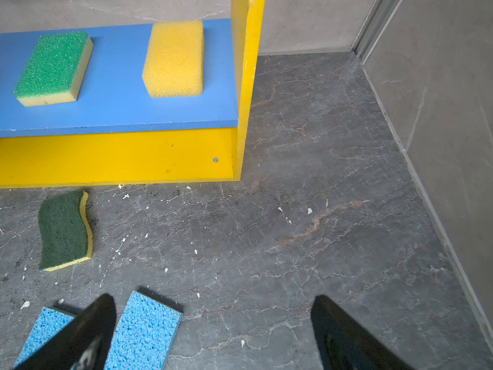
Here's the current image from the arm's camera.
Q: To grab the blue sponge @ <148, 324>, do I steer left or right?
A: Left
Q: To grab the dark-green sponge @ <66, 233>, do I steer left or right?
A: Left
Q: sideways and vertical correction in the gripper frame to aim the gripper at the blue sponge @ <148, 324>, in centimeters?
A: 9.1 cm left; 18.7 cm down
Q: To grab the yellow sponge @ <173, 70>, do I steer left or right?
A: Left
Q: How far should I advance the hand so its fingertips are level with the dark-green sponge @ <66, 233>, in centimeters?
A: About 19.1 cm
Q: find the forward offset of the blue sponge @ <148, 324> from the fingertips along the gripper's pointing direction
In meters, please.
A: About 0.105 m
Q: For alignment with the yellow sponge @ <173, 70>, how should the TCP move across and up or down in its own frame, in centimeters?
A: 5.4 cm left; 9.2 cm up
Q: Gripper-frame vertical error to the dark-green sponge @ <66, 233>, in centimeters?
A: 11.6 cm down
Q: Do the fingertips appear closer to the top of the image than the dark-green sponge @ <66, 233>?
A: No
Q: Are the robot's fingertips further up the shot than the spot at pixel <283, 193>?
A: No
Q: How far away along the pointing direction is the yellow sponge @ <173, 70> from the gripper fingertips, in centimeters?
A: About 21.5 cm
